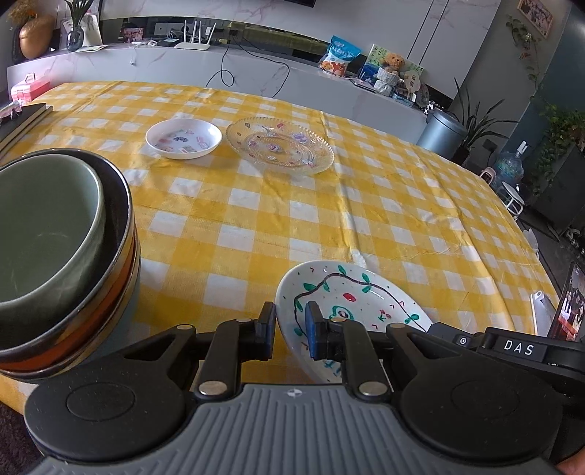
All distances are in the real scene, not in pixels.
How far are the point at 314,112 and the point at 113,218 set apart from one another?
1.627 ft

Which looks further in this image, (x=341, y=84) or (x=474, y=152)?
(x=474, y=152)

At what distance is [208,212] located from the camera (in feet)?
0.800

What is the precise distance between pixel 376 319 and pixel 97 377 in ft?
0.612

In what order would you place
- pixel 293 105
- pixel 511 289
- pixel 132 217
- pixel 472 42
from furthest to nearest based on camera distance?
pixel 472 42 → pixel 293 105 → pixel 511 289 → pixel 132 217

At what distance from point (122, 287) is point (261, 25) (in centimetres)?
174.9

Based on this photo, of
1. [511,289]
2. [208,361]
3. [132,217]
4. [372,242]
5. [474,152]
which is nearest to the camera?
[208,361]

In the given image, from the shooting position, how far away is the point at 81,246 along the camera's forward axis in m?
0.084

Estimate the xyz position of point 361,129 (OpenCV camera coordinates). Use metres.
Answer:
(0.141, -0.236, 0.518)

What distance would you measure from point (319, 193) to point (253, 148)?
0.344 feet

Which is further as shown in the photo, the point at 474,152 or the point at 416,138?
the point at 474,152

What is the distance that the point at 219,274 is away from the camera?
0.670 feet

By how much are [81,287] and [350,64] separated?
1.852 meters

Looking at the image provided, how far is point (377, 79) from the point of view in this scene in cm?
143.1

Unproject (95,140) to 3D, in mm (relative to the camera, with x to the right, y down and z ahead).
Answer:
(-260, -137, 270)

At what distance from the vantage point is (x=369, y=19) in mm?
1189

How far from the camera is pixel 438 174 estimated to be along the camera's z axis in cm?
49.7

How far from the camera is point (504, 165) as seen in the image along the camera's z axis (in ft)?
5.705

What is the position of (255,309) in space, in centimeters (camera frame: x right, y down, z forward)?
(-2.7, 4.7, 19.4)

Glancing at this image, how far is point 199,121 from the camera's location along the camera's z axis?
327mm

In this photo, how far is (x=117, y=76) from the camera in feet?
3.709

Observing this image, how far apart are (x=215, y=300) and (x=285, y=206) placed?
0.425ft
